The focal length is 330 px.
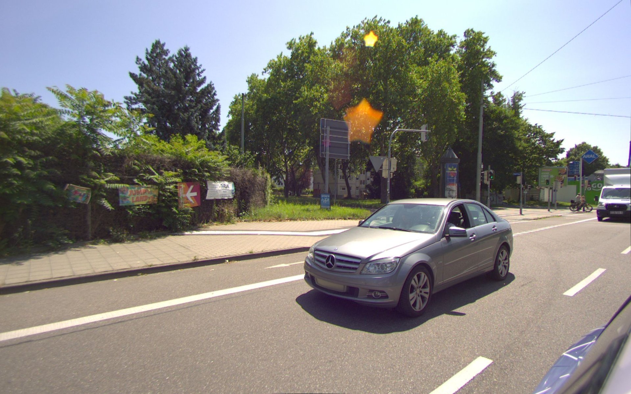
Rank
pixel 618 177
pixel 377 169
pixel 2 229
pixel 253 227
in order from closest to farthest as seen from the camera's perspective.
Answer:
pixel 2 229 < pixel 253 227 < pixel 377 169 < pixel 618 177

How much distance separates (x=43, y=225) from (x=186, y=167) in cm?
436

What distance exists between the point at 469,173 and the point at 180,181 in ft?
151

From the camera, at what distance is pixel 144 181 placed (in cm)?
980

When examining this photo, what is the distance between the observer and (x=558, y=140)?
46.8 m

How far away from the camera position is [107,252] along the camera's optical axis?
750 cm

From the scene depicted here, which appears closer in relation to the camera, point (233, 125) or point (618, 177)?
point (618, 177)

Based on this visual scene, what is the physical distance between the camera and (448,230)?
481 cm

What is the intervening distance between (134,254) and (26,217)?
8.57 ft

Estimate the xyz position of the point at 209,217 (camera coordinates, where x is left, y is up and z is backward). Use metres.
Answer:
(3.89, -0.89, -12.46)

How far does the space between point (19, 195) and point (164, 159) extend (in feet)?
13.4

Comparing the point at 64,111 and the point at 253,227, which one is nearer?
the point at 64,111

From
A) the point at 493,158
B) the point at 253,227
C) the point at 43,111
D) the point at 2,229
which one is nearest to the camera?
the point at 2,229

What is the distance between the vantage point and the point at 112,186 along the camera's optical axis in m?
8.61

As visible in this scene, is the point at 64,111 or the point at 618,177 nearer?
the point at 64,111

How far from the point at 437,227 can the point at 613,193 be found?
78.6 feet

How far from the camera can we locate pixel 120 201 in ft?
29.7

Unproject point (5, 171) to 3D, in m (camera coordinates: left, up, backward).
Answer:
(6.25, 0.42, -6.67)

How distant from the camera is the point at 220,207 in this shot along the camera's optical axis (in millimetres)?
13164

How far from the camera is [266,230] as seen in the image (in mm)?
11933

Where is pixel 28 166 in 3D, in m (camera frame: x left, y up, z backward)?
(6.27, 0.57, -7.24)

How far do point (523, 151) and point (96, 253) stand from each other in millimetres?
51771

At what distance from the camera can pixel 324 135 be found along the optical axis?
20.5 metres
